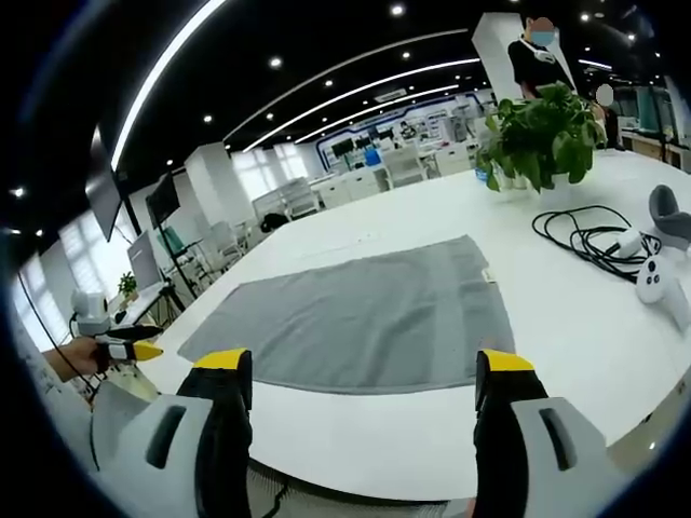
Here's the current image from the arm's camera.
I need to know: is the point at column 242, row 210 nearer the camera than the point at column 171, row 339 is?
1) No 2) Yes
=> 1
From the camera's point of view, which is nearer: the point at column 240, row 199 or the point at column 248, row 165?
1) the point at column 240, row 199 2) the point at column 248, row 165
=> 1
Which is nearer to the camera, would you say: the point at column 465, row 146 or the point at column 266, row 89?
1) the point at column 465, row 146 2) the point at column 266, row 89
=> 1
So how far away from us is the point at column 390, row 378 in this picture?
1) 0.8 feet 2) 3.4 feet 3) 1.6 feet 4) 7.0 feet
=> 1
Give the 3D distance separating the point at column 248, row 165 and the point at column 465, row 146.
1) 17.2 feet 2) 9.8 feet
=> 1
If I drew a straight line from the point at column 390, row 378 to the point at column 171, row 339, how long would it be?
1) 0.6 feet 2) 2.3 feet 3) 4.6 feet 4) 1.2 feet
=> 2
